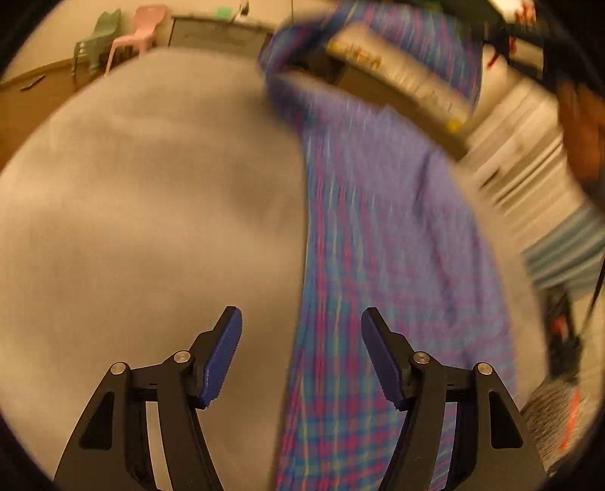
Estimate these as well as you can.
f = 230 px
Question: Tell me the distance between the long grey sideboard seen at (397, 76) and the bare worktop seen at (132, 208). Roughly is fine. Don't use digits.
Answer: One hundred eighty-eight centimetres.

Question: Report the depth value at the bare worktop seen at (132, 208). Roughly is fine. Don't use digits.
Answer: Fifteen centimetres.

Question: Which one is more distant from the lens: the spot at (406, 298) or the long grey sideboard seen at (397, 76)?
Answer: The long grey sideboard seen at (397, 76).

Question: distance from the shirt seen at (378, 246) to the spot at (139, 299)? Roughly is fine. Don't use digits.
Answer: Twenty-two centimetres.

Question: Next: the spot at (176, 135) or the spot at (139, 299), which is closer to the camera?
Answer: The spot at (139, 299).

